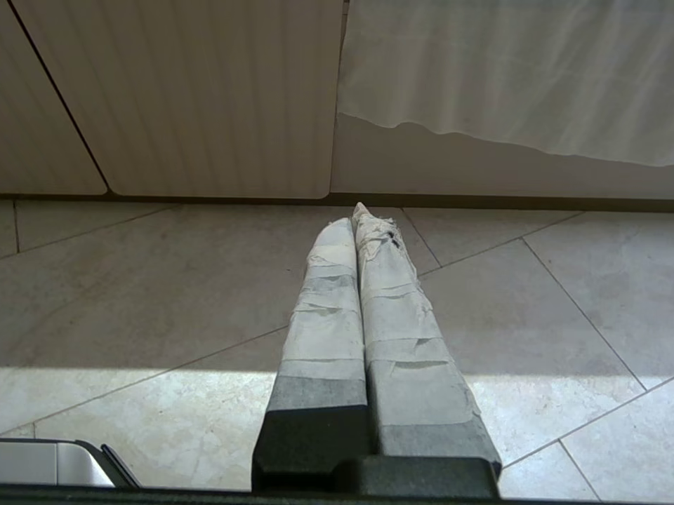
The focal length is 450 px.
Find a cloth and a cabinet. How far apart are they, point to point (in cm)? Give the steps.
Cloth: pixel (540, 77), depth ≈ 66.7 cm
Cabinet: pixel (204, 98), depth ≈ 69.1 cm
Offset in the image plane ≈ 50.8 cm
Depth offset = 69.1 - 66.7 = 2.4 cm
Straight-line distance = √(offset in the image plane² + depth offset²) = √(50.8² + 2.4²) = 50.9 cm
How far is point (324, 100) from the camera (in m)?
0.698
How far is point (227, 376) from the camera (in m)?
0.736
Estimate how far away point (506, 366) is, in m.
0.762
